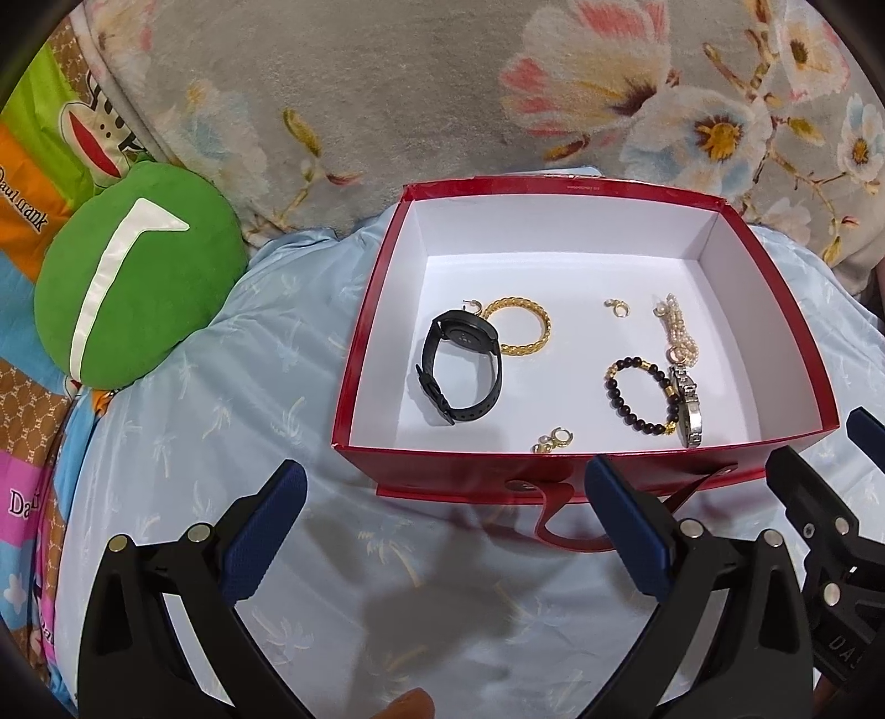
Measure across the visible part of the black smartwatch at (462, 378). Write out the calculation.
Real size ≈ 8.1 cm
Endpoints: (447, 311), (472, 420)
Size in pixels = sqrt((472 - 447)^2 + (420 - 311)^2) = 112 px
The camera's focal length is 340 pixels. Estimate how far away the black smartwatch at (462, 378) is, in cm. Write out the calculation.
Depth = focal length * real size / size in pixels = 340 * 8.1 / 112 = 24.6 cm
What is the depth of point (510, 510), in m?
0.203
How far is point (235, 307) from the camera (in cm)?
36.8
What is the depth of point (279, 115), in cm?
26.7
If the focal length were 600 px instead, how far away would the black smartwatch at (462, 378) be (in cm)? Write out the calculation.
Depth = focal length * real size / size in pixels = 600 * 8.1 / 112 = 43.4 cm
